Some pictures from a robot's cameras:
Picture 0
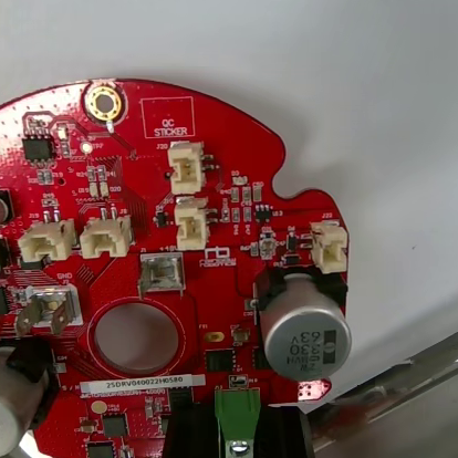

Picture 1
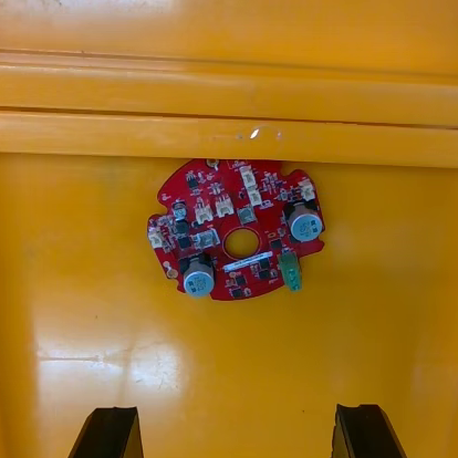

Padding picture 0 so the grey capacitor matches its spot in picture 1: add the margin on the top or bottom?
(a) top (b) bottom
(b)

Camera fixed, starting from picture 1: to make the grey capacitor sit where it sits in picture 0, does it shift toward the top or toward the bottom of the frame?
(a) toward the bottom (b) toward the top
(a)

